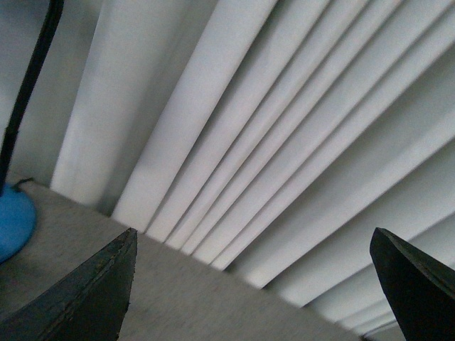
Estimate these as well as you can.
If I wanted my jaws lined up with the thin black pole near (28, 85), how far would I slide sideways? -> Maybe 194 millimeters to the left.
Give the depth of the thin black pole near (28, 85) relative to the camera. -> Maybe 261 millimeters.
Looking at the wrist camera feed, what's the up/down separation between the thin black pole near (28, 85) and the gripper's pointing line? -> Should be 10 millimeters up.
